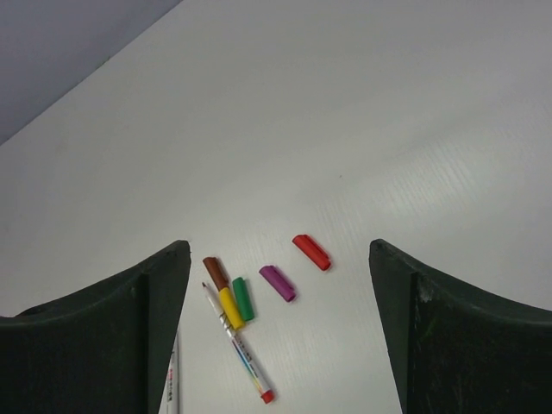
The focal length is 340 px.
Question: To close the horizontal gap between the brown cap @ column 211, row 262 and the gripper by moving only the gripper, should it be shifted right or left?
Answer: left

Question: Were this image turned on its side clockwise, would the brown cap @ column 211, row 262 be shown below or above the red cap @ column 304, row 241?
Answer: above

